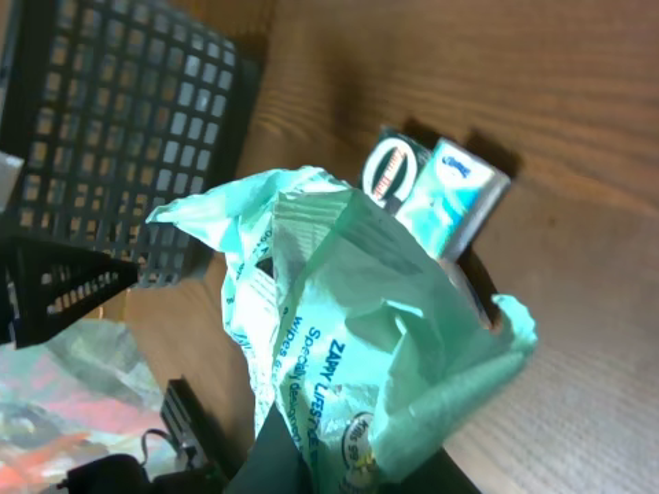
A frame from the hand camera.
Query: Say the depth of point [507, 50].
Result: About 314 millimeters.
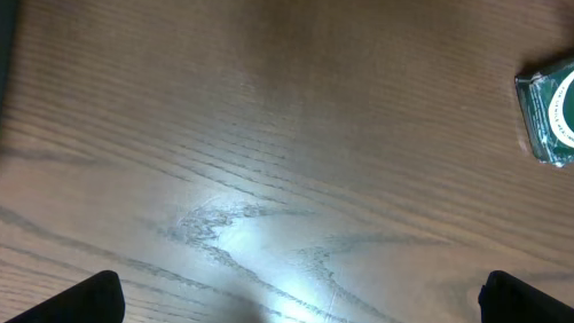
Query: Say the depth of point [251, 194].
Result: About 262 millimeters.
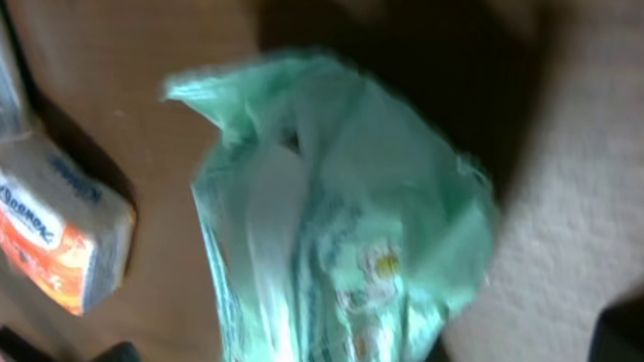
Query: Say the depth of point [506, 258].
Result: About 95 millimeters.
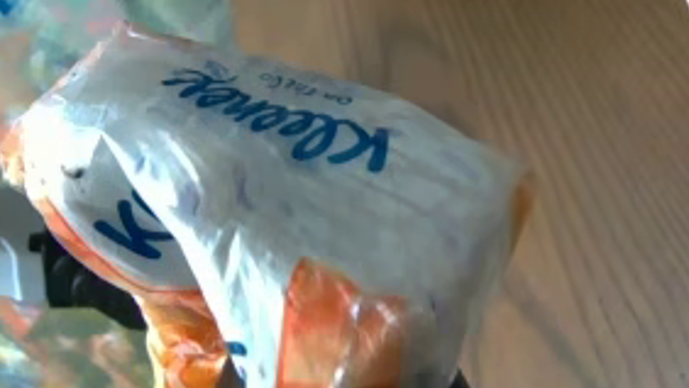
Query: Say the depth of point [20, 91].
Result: About 1083 millimeters.
